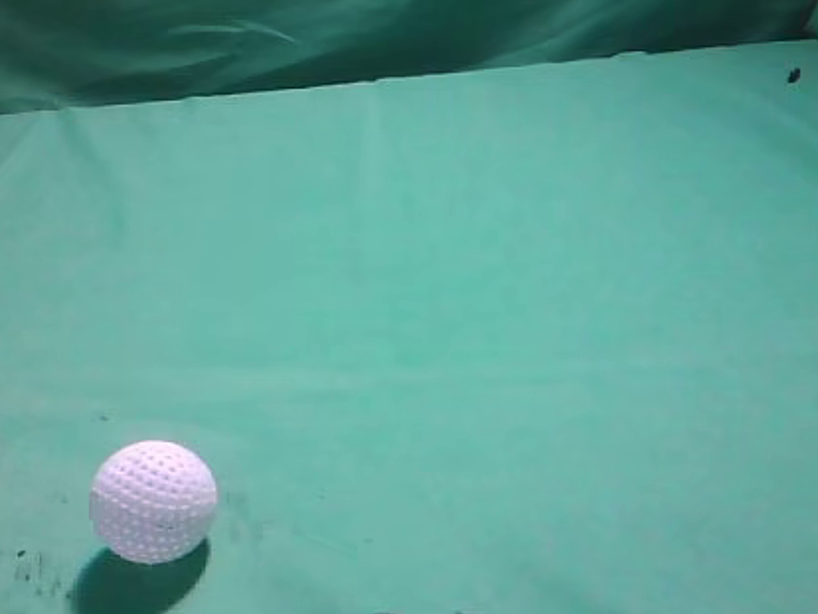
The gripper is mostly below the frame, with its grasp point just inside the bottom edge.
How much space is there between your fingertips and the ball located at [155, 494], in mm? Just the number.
198
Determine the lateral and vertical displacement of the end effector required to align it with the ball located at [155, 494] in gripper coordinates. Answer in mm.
left by 78, down by 77
